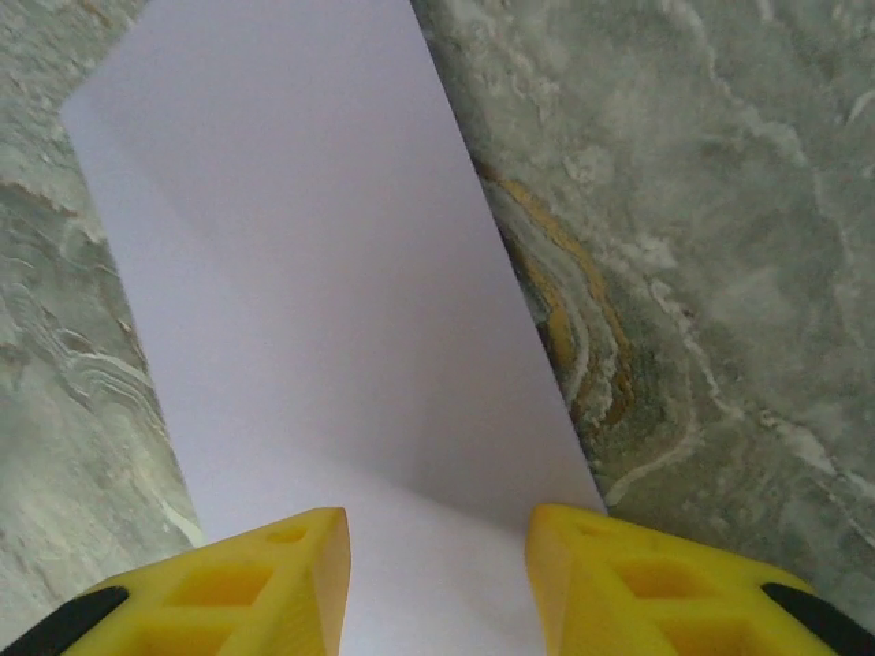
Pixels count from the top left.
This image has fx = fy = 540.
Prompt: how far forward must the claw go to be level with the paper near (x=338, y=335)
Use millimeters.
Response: 25 millimetres

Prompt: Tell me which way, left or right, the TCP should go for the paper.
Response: Left

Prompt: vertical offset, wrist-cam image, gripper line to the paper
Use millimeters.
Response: 26 millimetres up

